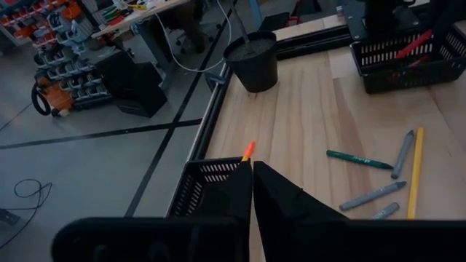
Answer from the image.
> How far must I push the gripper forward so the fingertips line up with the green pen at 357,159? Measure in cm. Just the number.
20.9
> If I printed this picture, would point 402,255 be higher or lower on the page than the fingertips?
Lower
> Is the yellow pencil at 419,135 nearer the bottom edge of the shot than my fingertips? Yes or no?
No
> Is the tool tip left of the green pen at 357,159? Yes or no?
Yes
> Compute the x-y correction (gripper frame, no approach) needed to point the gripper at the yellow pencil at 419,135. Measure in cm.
right: 25.2 and down: 6.1
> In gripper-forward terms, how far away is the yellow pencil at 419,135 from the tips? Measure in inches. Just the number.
8.5
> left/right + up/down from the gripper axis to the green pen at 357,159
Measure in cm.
right: 16.6 and down: 9.6
